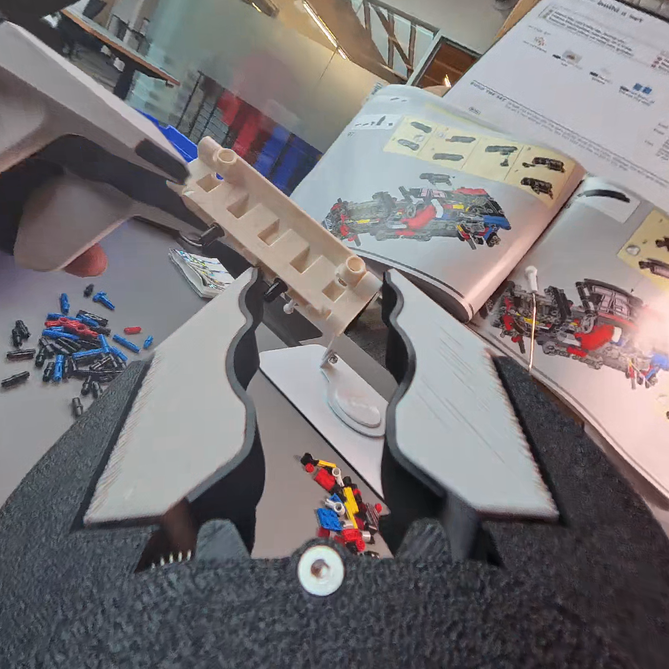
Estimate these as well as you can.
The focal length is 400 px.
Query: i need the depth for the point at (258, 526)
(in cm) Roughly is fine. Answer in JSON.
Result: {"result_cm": 28}
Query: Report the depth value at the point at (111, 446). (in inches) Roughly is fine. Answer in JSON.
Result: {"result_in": 3}
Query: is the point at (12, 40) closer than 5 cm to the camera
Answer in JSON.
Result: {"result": false}
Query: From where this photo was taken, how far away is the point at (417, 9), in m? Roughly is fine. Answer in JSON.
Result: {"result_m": 3.61}
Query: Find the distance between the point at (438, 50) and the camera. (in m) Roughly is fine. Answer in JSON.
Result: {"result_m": 3.70}
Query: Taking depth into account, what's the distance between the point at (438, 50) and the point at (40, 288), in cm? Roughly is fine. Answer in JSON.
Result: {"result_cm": 448}
